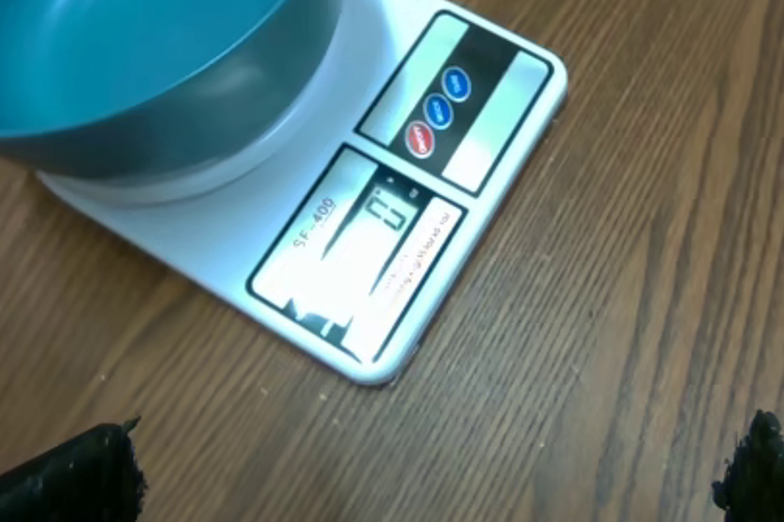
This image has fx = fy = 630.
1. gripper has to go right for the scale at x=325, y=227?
Nope
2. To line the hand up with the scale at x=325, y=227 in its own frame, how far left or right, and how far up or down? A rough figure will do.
Left 2 in, then down 1 in
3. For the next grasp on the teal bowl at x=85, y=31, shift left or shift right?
Left
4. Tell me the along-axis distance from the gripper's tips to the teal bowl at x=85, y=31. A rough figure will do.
8 in
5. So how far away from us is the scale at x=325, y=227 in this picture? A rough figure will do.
9 in
